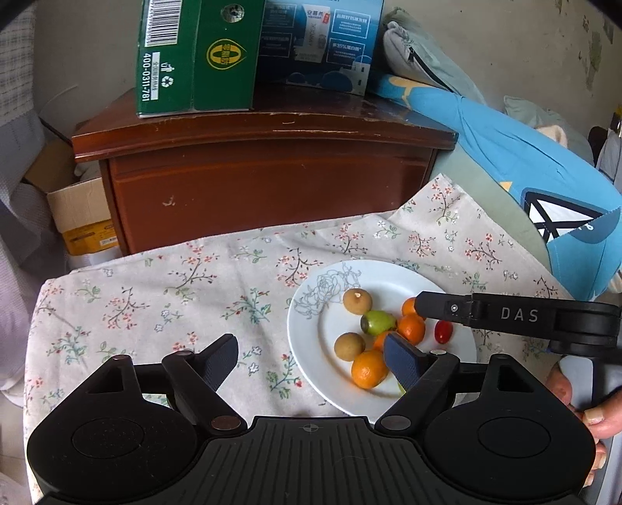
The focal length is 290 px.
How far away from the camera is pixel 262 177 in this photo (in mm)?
320

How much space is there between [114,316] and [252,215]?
8.00 inches

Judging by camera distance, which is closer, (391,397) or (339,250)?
(391,397)

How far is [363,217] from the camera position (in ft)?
1.39

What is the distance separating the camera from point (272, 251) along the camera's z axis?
0.34 metres

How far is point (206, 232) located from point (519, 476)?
36.0 cm

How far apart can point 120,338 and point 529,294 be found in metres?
0.48

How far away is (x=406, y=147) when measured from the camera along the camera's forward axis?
367mm

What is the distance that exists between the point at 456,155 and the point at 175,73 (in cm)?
39.5

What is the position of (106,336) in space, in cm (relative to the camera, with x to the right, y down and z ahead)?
(-20.6, 6.8, 23.3)

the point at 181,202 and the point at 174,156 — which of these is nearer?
the point at 174,156

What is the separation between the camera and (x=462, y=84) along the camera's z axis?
1.281 feet

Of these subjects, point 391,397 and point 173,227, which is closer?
point 391,397

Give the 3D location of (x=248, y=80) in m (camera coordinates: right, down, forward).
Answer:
(-0.059, -0.175, 0.225)

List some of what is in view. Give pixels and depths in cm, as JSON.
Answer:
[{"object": "blue pillow", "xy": [525, 163], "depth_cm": 28.0}, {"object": "green fruit", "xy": [379, 323], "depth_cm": 27.0}, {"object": "white plate", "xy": [311, 342], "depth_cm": 26.0}, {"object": "flowered cloth", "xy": [175, 295], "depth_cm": 28.3}, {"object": "green carton", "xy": [194, 58], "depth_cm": 19.2}, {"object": "brown wooden cabinet", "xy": [264, 183], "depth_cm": 32.7}]

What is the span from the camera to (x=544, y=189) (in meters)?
0.26

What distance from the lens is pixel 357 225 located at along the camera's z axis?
0.42m

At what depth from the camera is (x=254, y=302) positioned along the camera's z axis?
299 mm
